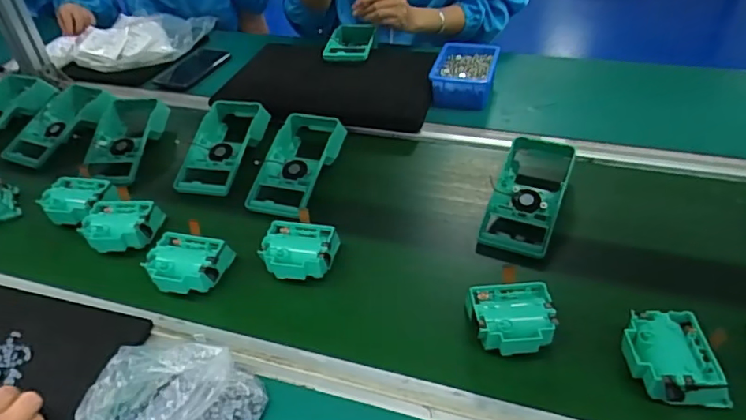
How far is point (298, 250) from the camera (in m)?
0.574
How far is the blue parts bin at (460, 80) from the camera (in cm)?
88.8
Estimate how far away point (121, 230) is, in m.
0.626
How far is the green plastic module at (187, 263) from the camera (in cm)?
58.7
